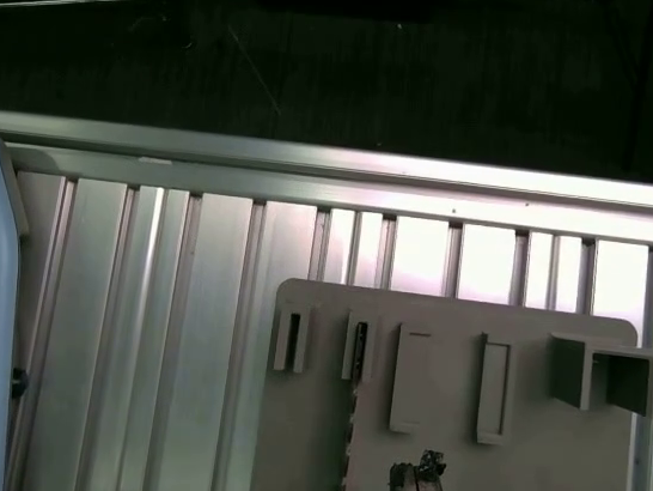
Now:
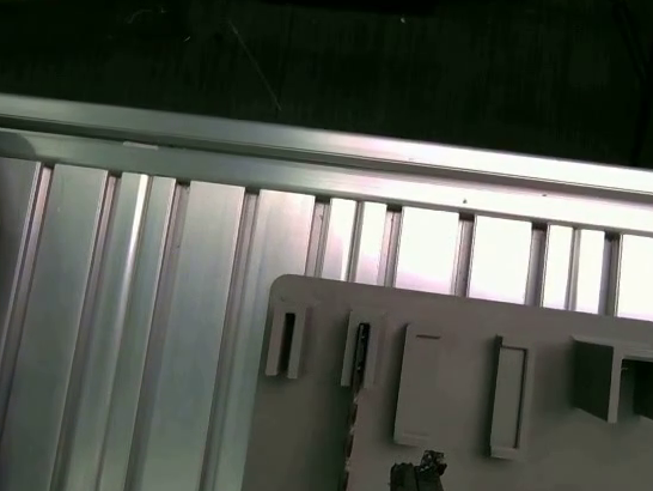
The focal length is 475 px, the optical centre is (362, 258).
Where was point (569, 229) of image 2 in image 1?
[550, 235]
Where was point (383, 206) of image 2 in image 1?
[379, 216]
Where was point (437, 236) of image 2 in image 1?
[428, 242]
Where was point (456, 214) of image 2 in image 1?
[446, 223]
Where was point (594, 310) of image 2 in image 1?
[572, 309]
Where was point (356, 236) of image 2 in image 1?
[355, 243]
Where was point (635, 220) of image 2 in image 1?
[609, 228]
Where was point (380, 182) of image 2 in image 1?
[377, 194]
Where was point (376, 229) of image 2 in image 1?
[373, 236]
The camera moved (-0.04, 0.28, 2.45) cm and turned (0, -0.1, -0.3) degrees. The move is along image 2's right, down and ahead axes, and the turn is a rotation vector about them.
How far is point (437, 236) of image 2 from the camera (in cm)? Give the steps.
In image 1: (428, 242)
Lens distortion: small
With the camera's turn undone = (428, 242) rotated by (0, 0.1, 0.3) degrees = (429, 242)
Parallax in x = 429 - 437 = -8 px, too small to triangulate
Depth: about 25.6 cm
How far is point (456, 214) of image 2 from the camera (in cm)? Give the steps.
In image 1: (446, 223)
Lens distortion: small
With the camera's turn undone = (446, 223) rotated by (0, 0.1, 0.3) degrees = (447, 223)
Parallax in x = 447 - 456 = -9 px, too small to triangulate
Depth: about 25.6 cm
